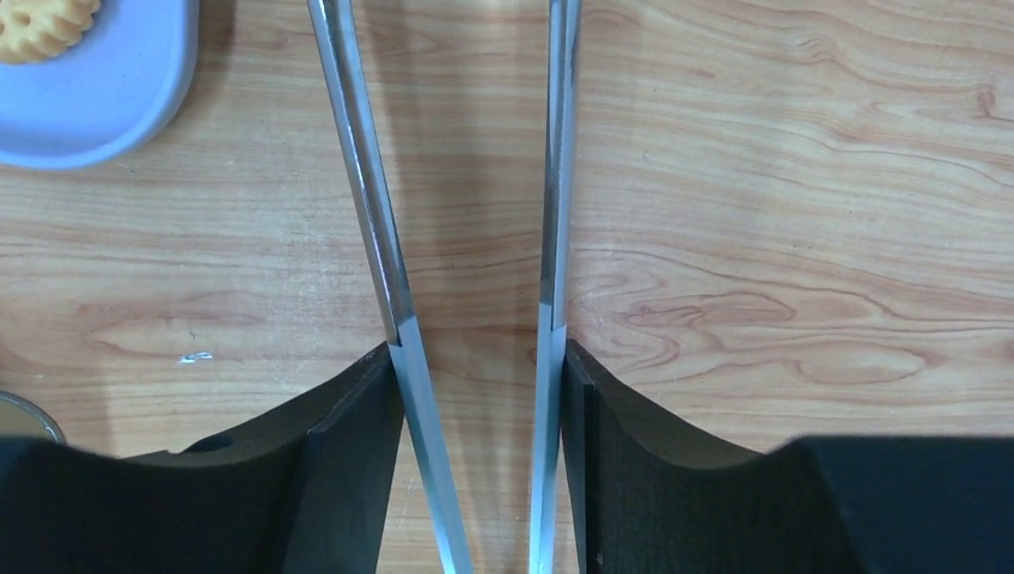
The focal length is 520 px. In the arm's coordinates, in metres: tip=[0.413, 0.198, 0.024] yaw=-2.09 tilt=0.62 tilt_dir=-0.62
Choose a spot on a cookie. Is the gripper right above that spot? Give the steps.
Cookie: pixel (26, 35)
Going straight down, the gripper lands at: (481, 345)
Offset right in the picture ≈ -0.098 m
Offset up in the picture ≈ 0.080 m
Picture right, in the arm's axes = (cos(yaw), sin(yaw)) = (cos(-2.09), sin(-2.09)) = (-0.496, -0.868)
Picture up, in the arm's axes = (-sin(yaw), cos(yaw)) = (0.868, -0.496)
Move = offset right · picture right + offset up · picture up = -0.098 · (-0.496, -0.868) + 0.080 · (0.868, -0.496) = (0.118, 0.045) m
New position = tip + move = (0.413, 0.198) + (0.118, 0.045) = (0.531, 0.243) m
Length of the move = √(0.118² + 0.045²) = 0.126 m
Lined up (within 0.02 m)? 0.126 ≥ 0.02, so no
